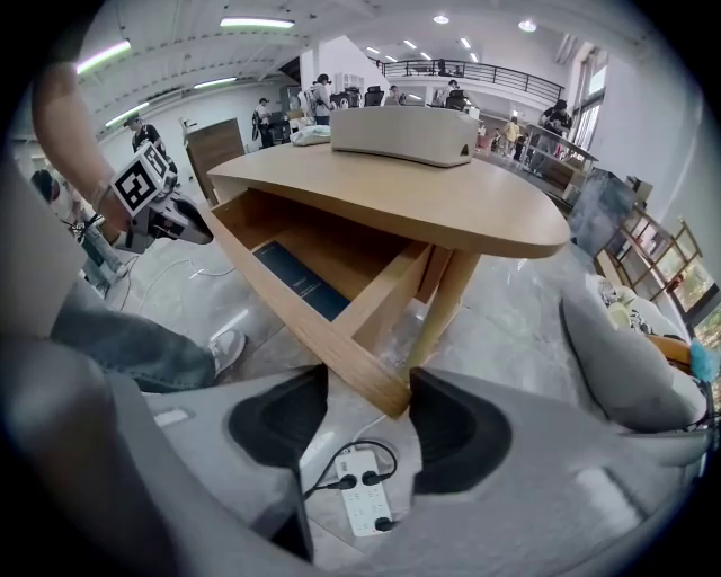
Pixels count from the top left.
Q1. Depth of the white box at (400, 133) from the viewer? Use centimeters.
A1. roughly 21.3 centimeters

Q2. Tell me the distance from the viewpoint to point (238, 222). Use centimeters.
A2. roughly 27.5 centimeters

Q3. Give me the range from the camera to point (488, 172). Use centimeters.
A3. roughly 24.4 centimeters

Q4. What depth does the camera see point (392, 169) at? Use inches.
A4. roughly 7.5 inches

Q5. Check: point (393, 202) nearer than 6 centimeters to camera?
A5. no

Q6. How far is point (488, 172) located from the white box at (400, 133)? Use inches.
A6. roughly 7.1 inches

